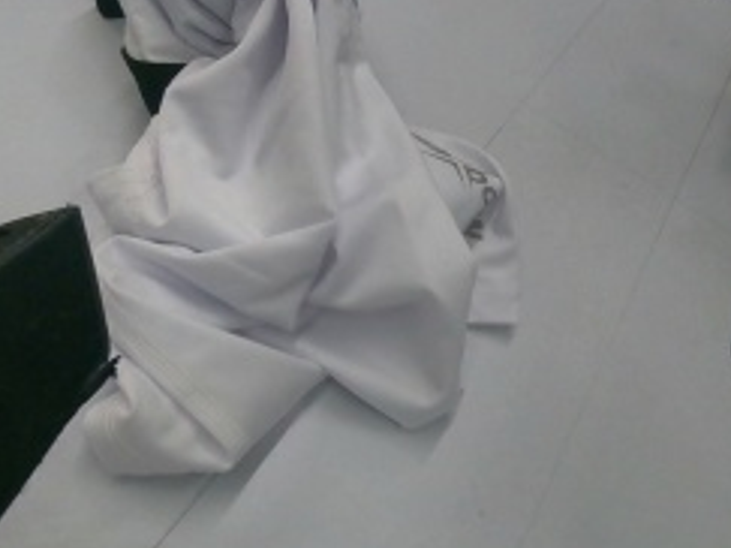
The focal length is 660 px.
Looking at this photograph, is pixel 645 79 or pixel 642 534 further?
pixel 645 79

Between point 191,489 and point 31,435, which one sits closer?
point 31,435

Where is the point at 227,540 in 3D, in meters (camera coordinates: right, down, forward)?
(-0.040, 0.078, 0.188)

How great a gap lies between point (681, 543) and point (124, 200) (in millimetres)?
221

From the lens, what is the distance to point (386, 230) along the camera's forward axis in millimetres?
203

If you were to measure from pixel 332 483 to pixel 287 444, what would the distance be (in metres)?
0.02

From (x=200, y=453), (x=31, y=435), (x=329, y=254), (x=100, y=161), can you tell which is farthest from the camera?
(x=100, y=161)

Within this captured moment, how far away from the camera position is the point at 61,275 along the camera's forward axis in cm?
7.9

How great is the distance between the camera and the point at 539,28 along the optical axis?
39.5cm

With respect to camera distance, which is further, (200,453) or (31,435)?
(200,453)

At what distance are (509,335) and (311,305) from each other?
0.09m

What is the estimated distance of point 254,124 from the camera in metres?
0.23

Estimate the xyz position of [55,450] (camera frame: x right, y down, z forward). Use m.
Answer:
(-0.091, 0.052, 0.191)

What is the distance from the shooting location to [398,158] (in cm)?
22.0

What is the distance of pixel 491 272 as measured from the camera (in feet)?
0.84

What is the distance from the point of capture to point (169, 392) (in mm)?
185

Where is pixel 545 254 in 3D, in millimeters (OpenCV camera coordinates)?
(80, -8, 287)

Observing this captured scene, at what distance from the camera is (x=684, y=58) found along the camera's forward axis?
0.42 metres

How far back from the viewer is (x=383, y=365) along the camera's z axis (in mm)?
213

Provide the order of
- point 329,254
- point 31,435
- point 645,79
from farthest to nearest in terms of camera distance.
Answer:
point 645,79, point 329,254, point 31,435

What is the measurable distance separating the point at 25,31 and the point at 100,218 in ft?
0.37

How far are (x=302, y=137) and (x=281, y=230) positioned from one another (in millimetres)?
30

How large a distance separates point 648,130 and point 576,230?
4.07 inches
